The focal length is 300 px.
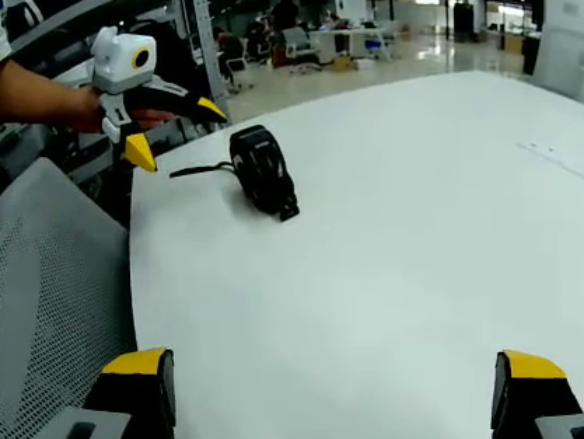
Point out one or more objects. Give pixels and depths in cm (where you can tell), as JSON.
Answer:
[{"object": "tape measure", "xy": [263, 167], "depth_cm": 31.8}, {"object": "mesh chair", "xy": [11, 314]}]

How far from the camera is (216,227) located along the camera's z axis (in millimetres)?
339

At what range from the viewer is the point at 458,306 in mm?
186

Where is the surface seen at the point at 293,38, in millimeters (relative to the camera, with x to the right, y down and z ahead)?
(-78, -3206, 4598)

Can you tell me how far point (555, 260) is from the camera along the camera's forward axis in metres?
0.184

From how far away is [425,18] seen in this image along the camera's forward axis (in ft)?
14.206

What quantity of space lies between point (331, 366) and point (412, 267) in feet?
0.348

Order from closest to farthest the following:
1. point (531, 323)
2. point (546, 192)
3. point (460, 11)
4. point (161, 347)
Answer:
point (531, 323)
point (161, 347)
point (546, 192)
point (460, 11)

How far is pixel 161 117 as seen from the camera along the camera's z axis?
34.8 centimetres

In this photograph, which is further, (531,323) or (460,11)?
(460,11)

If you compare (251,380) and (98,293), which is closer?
(251,380)

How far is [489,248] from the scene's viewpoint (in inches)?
8.54

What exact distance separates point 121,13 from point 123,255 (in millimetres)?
1294

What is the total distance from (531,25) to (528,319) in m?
5.625

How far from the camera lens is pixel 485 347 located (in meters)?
0.155

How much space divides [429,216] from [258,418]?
232mm

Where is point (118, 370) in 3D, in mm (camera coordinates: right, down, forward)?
(-67, 56, 87)

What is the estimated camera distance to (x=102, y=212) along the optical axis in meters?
0.360
